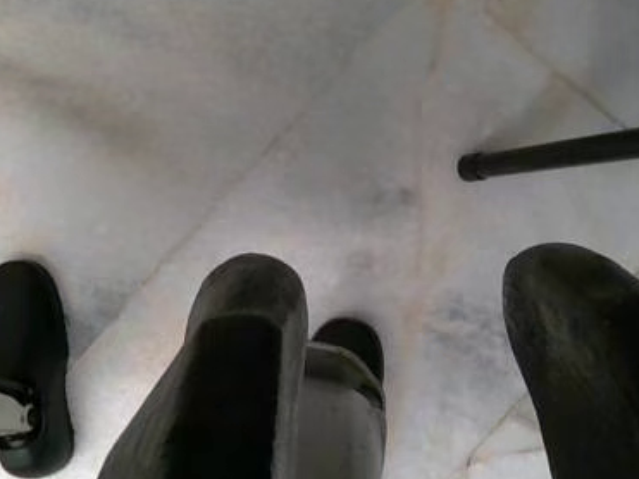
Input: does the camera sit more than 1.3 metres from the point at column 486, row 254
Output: No.
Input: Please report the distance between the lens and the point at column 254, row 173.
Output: 0.634 metres.
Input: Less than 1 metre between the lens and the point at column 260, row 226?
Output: Yes.
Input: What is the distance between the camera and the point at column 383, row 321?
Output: 0.631 metres.
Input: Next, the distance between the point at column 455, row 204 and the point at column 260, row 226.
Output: 0.177 metres.
